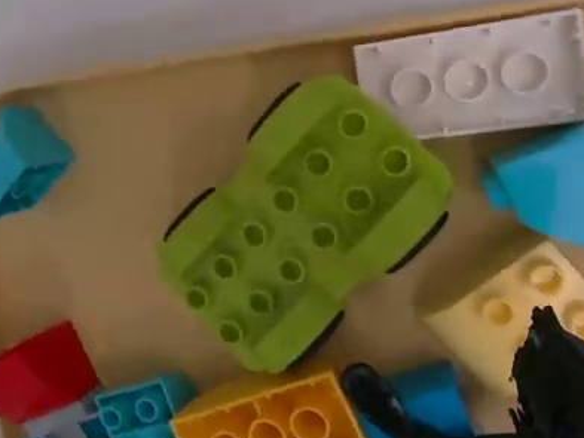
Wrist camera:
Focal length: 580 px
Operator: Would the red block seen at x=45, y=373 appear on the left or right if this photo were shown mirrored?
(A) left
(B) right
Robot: B
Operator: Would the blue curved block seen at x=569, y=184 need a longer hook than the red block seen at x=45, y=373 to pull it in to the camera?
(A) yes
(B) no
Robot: B
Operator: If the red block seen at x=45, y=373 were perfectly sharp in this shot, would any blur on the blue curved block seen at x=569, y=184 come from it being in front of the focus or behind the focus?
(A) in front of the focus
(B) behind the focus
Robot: A
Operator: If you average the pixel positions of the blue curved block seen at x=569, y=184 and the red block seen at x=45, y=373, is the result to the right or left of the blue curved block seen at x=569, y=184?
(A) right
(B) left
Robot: B
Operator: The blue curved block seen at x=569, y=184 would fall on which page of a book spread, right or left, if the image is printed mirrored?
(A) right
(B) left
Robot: B
